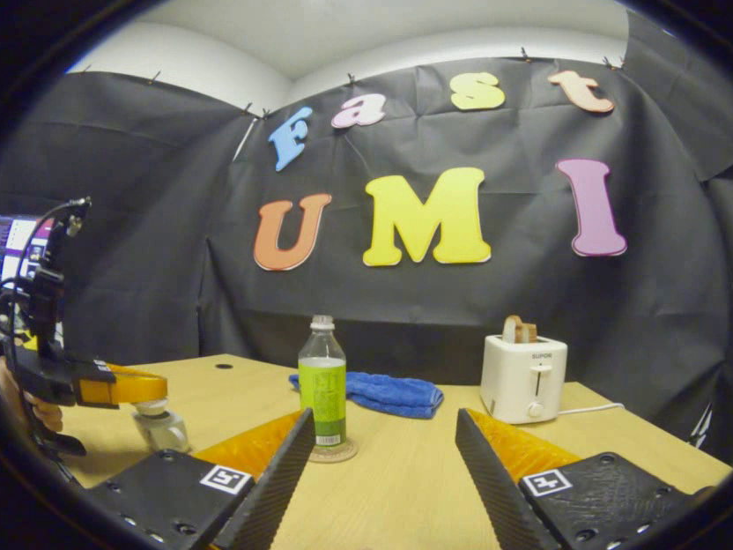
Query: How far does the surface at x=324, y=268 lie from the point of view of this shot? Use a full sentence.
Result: Looking through the camera, the surface at x=324, y=268 is about 0.89 m away.
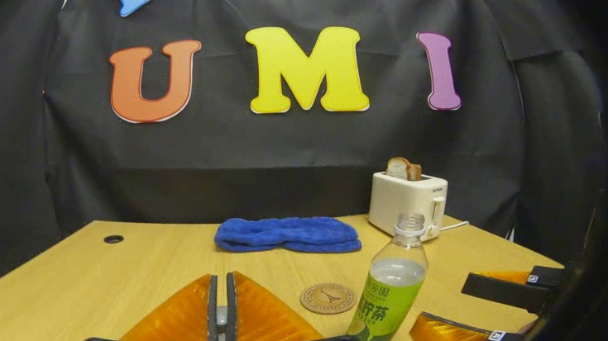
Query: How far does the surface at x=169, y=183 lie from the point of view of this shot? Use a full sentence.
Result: Looking through the camera, the surface at x=169, y=183 is about 0.65 m away.
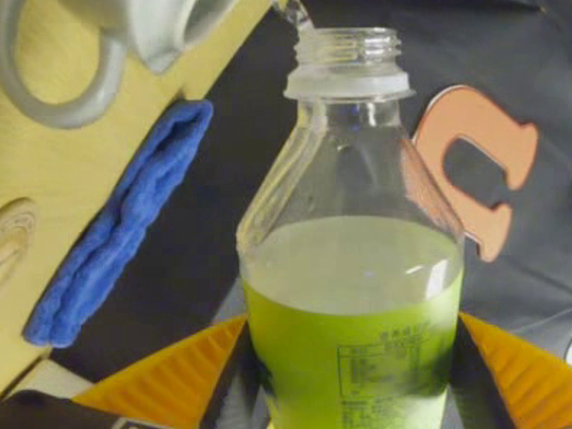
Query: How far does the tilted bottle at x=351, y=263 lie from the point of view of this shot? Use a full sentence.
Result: Looking through the camera, the tilted bottle at x=351, y=263 is about 0.11 m away.
